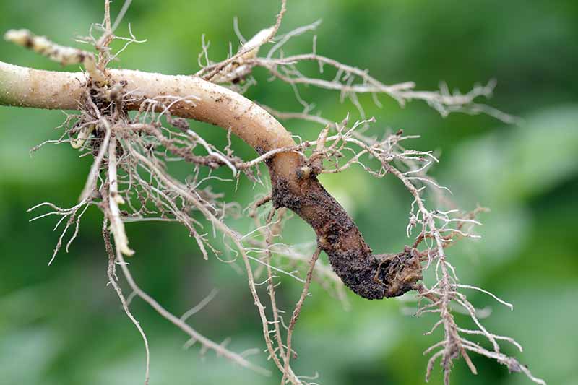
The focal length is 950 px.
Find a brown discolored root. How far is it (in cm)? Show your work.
Position in the image: (344, 238)
Edges: (269, 165), (403, 293)
Apparent span = √((403 − 269)² + (293 − 165)²) = 185 px
True span ≈ 4.2 cm
Depth = focal length × true span ÷ apparent span = 950 × 4.2 ÷ 185 = 21.6 cm
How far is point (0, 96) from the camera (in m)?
0.209
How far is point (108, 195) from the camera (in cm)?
20.5
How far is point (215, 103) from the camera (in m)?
0.217
